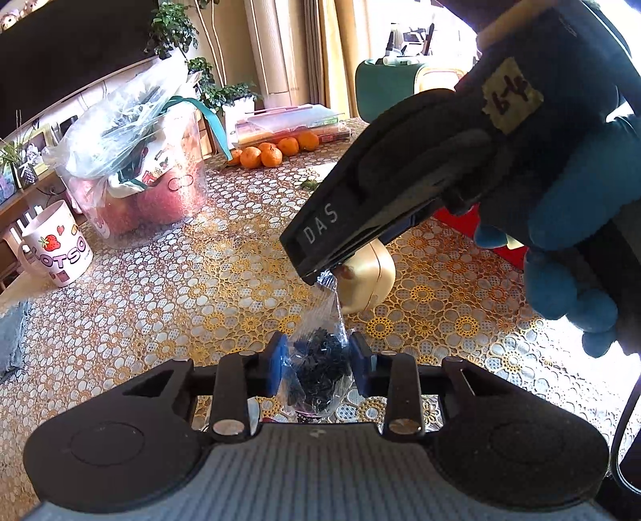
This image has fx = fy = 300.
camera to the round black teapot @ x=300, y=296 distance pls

no round black teapot in view

Locate any oranges and estimate the distance from the camera (cm).

x=272, y=152, 44.1cm

